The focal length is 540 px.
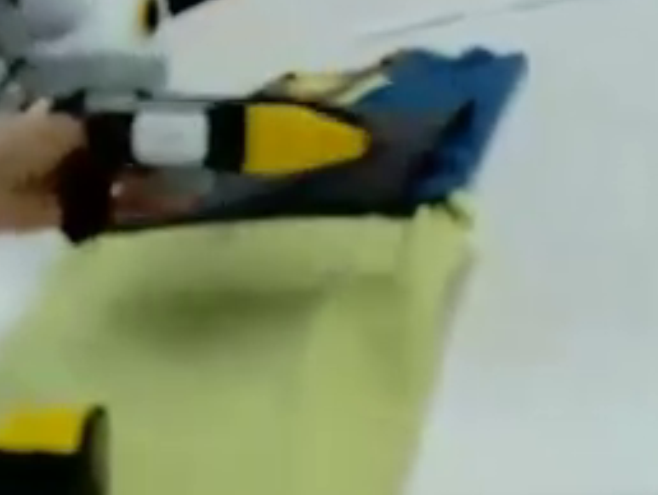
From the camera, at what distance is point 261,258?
297 mm

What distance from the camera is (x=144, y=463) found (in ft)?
0.733

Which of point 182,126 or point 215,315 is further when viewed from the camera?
point 215,315

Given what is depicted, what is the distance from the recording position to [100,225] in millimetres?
278

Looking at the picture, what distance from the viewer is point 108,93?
24.2 cm

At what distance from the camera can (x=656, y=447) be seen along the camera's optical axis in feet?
0.431

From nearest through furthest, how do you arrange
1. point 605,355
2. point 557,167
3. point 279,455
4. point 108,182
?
point 605,355, point 279,455, point 557,167, point 108,182

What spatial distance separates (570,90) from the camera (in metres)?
0.280

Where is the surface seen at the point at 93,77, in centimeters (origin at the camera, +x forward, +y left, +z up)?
(23.5, 11.8, 7.9)

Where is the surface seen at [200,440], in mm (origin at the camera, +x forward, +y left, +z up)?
(220, 57, -85)

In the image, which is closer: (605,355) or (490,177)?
(605,355)

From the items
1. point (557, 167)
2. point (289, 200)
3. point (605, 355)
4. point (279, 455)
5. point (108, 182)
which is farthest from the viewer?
point (289, 200)

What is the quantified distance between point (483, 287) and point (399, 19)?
37.8 centimetres

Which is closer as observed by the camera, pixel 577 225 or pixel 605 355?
pixel 605 355

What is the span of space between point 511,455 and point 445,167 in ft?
0.513

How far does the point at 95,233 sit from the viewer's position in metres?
0.280

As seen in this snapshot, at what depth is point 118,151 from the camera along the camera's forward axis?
21.2cm

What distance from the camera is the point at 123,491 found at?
0.709 feet

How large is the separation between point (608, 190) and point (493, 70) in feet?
0.477

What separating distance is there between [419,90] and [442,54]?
69 millimetres

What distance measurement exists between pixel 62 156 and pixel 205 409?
14.2 cm

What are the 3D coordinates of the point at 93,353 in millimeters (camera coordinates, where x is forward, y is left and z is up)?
(308, 147, -70)

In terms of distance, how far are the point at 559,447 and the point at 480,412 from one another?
0.032 m
